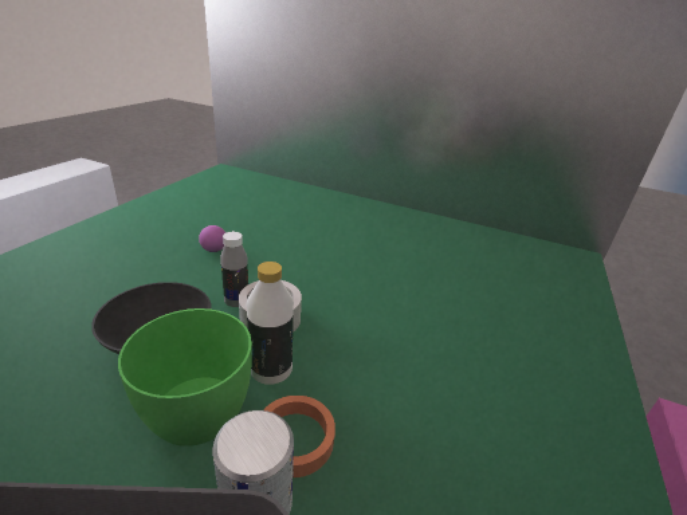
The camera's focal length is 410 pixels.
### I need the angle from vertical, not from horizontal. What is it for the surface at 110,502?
Around 0°

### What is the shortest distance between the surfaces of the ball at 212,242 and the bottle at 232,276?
Around 136 millimetres

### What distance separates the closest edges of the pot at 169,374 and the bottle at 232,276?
Around 142 millimetres

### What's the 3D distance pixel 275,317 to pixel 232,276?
Around 199 millimetres

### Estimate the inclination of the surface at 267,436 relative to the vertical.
Around 90°

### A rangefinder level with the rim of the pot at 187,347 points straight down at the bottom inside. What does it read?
Around 106 millimetres

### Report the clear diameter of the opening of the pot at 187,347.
Around 140 millimetres

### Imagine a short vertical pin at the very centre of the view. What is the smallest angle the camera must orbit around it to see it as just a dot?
Around 59°

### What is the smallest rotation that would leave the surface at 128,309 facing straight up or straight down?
Around 52°

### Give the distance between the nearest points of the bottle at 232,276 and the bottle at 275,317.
Around 127 millimetres

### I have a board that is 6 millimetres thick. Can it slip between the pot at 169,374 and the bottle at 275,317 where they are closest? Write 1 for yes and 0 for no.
1

